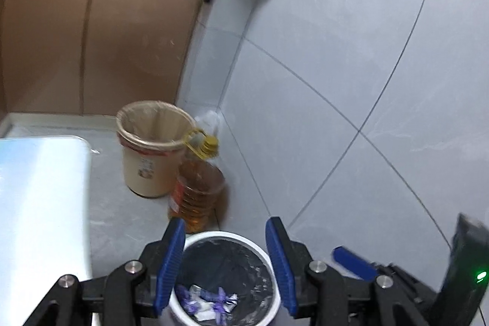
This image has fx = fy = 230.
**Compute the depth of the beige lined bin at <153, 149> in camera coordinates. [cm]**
Looks like 66.8 centimetres.

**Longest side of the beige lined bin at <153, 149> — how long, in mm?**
Around 358 millimetres long.

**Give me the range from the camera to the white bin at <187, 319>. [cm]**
Roughly 34.0 centimetres from the viewpoint.

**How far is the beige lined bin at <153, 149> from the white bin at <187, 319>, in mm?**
Roughly 480 millimetres.

